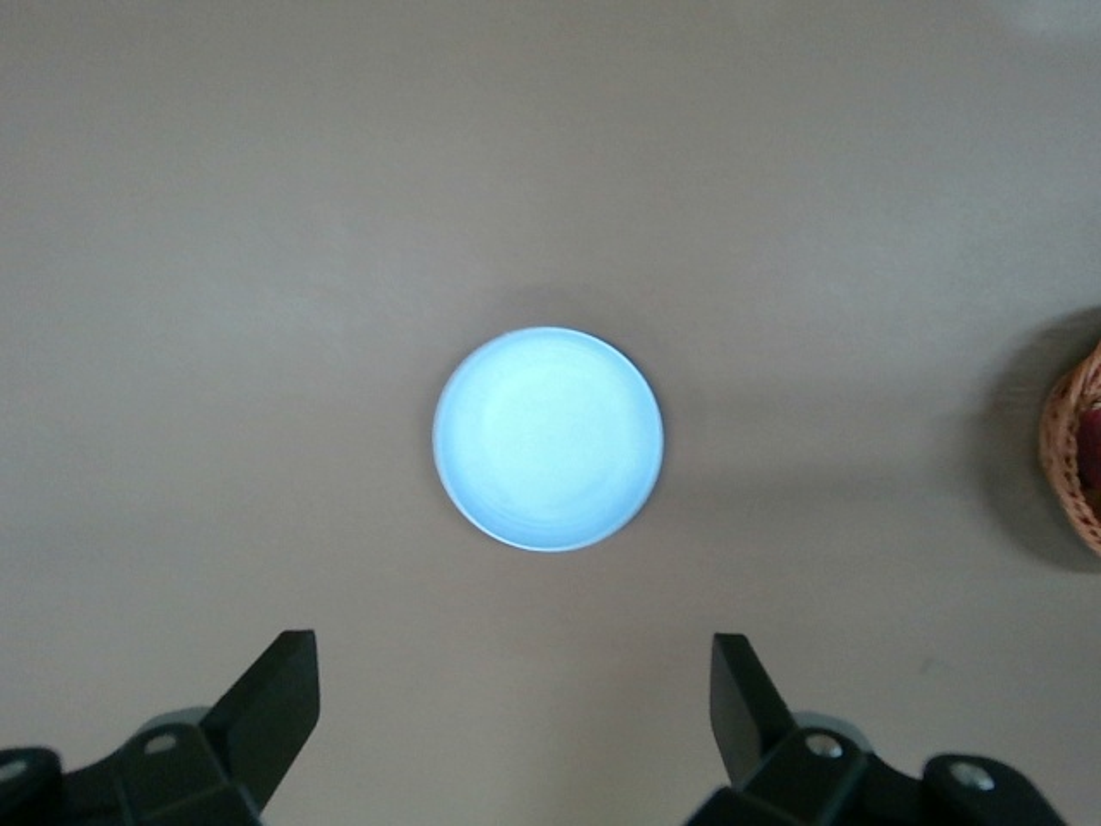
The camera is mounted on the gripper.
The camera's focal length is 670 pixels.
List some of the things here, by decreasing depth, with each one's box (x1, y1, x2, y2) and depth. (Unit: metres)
- light blue plate: [434, 327, 664, 552]; 0.607 m
- brown wicker basket: [1039, 344, 1101, 556]; 0.554 m

